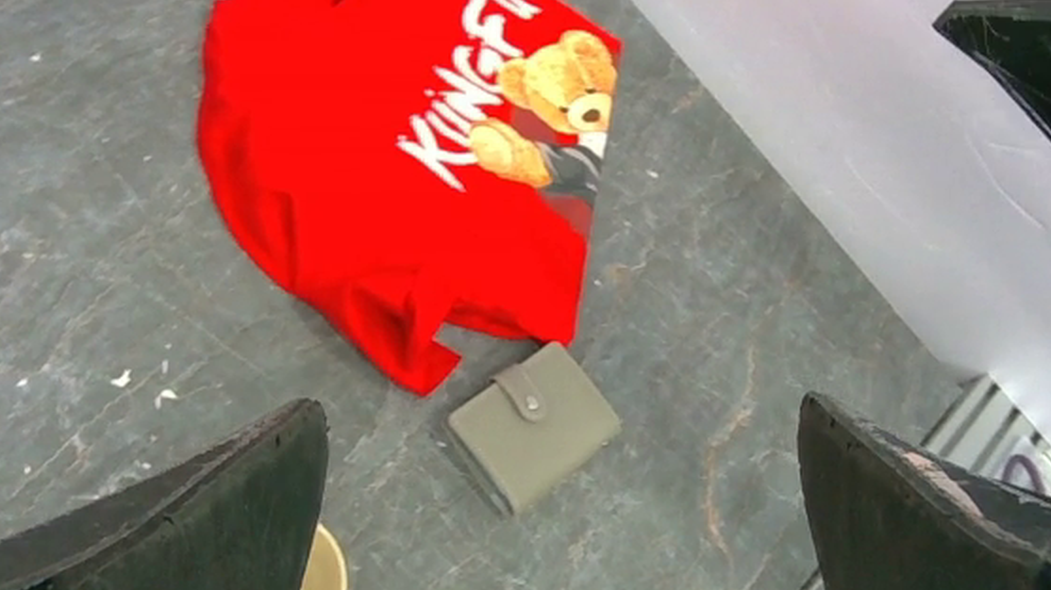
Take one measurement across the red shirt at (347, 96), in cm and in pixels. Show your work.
Real size ~ 32.3 cm
Opposite edges: (217, 2), (584, 267)
Size in the image = sqrt((584 - 217)**2 + (267 - 2)**2) = 453 px
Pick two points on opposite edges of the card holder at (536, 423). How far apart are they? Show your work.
Real size ~ 7.5 cm
Opposite edges: (492, 382), (568, 474)
Size in the image = sqrt((568 - 492)**2 + (474 - 382)**2) = 119 px
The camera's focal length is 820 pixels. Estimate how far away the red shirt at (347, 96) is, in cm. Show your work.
Depth = focal length * real size / size in the image = 820 * 32.3 / 453 = 58.5 cm
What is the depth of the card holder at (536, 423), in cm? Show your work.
Depth = focal length * real size / size in the image = 820 * 7.5 / 119 = 51.7 cm
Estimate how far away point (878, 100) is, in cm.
74.9
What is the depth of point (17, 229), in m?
0.460
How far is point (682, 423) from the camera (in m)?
0.601
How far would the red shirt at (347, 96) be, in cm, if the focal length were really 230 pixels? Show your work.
Depth = focal length * real size / size in the image = 230 * 32.3 / 453 = 16.4 cm
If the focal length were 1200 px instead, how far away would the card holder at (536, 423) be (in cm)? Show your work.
Depth = focal length * real size / size in the image = 1200 * 7.5 / 119 = 75.6 cm
